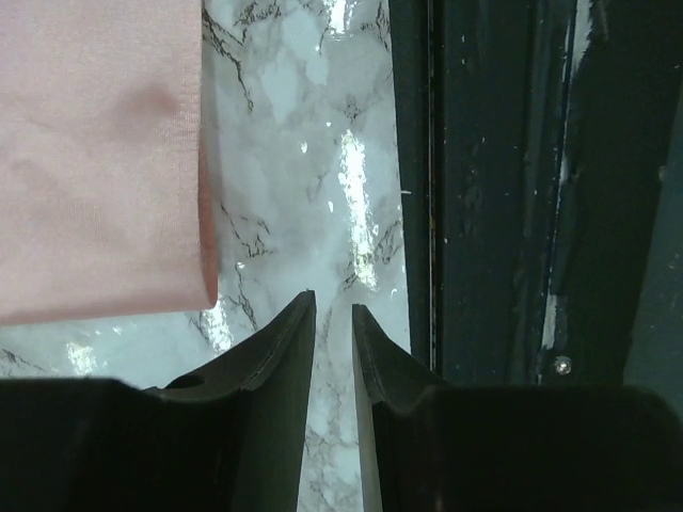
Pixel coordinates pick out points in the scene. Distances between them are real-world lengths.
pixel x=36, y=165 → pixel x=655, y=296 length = 32.3 cm
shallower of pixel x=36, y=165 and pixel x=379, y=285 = Pixel x=36, y=165
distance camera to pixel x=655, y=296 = 24.8 cm
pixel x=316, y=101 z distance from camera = 17.3 cm
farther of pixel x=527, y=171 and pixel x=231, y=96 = Pixel x=527, y=171
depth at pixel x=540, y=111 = 19.4 cm
